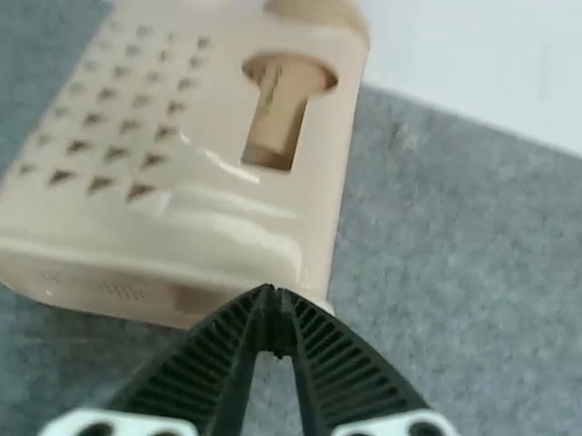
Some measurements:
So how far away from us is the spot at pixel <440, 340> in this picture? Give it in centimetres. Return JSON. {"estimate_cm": 21.8}
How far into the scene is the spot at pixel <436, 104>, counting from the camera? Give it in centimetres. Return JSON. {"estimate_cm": 31.2}
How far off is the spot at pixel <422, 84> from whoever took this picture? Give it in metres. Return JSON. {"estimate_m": 0.304}
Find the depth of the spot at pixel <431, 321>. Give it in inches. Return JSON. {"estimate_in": 8.8}
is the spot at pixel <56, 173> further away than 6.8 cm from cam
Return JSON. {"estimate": true}
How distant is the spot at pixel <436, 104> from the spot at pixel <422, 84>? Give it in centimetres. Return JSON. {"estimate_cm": 2.0}
